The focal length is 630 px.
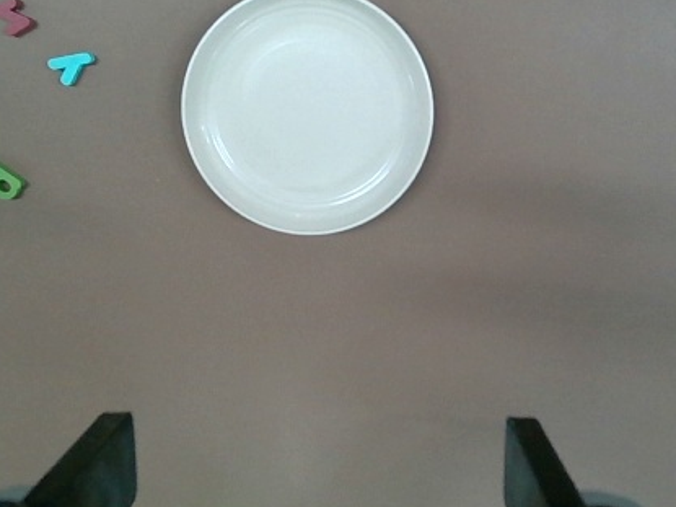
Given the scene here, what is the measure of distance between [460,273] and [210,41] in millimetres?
288

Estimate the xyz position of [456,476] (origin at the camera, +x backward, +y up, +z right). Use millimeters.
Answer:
(-643, -222, 120)

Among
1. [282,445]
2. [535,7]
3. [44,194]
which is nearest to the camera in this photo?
[535,7]

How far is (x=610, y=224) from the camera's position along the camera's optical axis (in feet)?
1.787

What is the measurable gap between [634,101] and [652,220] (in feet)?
0.356

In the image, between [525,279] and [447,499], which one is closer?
[525,279]

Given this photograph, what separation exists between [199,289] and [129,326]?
77 mm

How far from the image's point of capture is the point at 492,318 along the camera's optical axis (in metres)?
0.579

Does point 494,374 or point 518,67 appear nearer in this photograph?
point 518,67

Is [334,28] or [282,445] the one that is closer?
[334,28]

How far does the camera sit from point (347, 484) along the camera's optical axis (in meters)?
0.650

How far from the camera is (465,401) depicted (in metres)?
0.611

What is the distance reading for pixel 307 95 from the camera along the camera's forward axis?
506 mm

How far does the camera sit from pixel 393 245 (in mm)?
556

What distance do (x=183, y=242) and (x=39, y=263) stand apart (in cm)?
13.0

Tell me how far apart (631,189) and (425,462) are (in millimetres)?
327

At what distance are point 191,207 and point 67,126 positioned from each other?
121 mm

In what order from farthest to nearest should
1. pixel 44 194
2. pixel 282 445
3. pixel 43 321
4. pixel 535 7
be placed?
pixel 282 445, pixel 43 321, pixel 44 194, pixel 535 7

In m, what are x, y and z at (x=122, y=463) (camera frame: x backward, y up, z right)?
(-0.150, -0.048, -0.049)

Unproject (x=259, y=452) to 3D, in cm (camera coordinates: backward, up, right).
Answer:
(-63.8, -19.3, -7.6)

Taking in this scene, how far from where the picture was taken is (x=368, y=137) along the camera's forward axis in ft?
1.697

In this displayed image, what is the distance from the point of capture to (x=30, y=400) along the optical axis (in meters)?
0.623

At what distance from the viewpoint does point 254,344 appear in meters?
0.595
